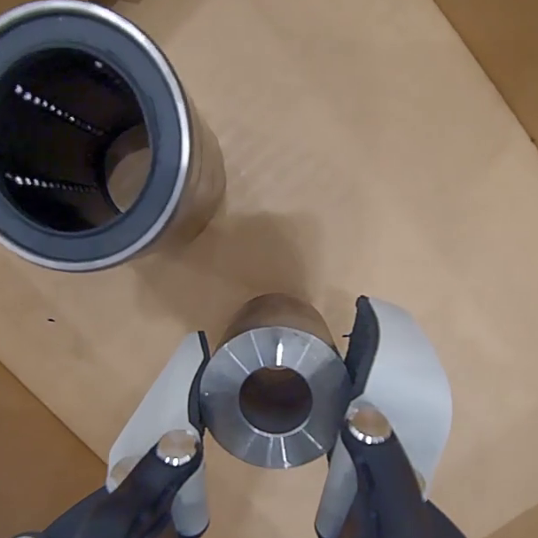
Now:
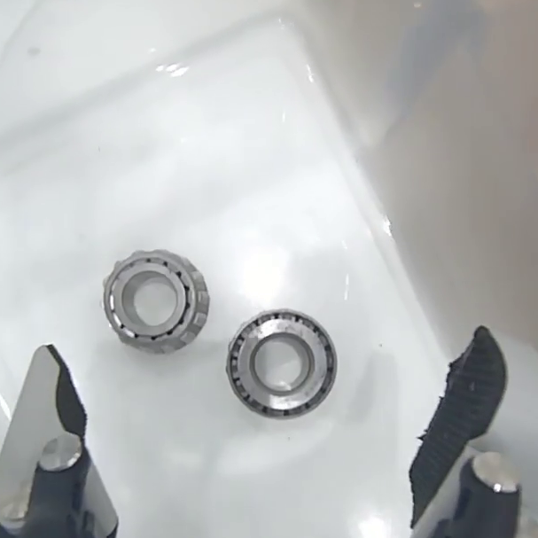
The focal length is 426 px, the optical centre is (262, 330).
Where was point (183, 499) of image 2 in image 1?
out of view
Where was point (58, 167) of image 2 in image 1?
out of view
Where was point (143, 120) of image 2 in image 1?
out of view
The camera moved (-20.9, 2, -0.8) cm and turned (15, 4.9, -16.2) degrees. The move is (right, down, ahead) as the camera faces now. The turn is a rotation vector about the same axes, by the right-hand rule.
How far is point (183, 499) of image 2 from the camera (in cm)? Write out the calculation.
In image 1: out of view, so can't triangulate
Estimated depth ~ 16.3 cm
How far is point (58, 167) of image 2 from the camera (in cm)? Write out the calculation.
In image 1: out of view, so can't triangulate
Estimated depth ~ 16.3 cm
